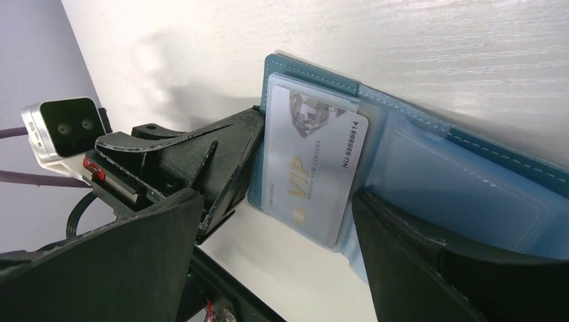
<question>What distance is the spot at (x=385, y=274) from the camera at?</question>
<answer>Around 106mm.</answer>
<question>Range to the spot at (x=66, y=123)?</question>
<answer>Around 214mm.</answer>
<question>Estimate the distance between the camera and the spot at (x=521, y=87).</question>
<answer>Around 94mm.</answer>
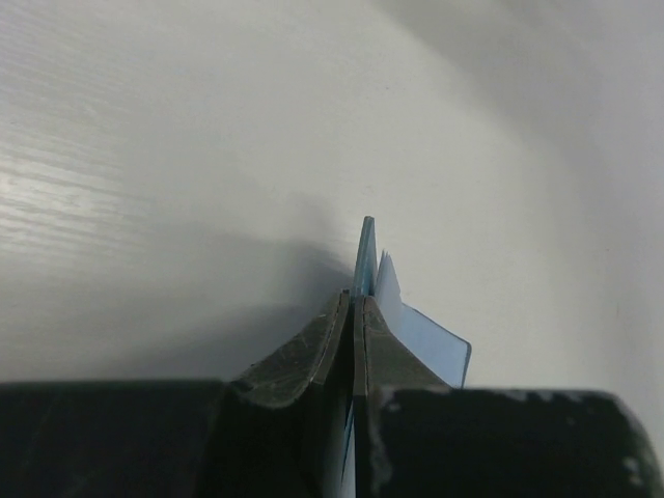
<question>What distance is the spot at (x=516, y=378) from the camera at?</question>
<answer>Around 304mm.</answer>
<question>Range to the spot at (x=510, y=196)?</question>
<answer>Around 307mm.</answer>
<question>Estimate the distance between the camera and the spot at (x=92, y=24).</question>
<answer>Around 154mm.</answer>
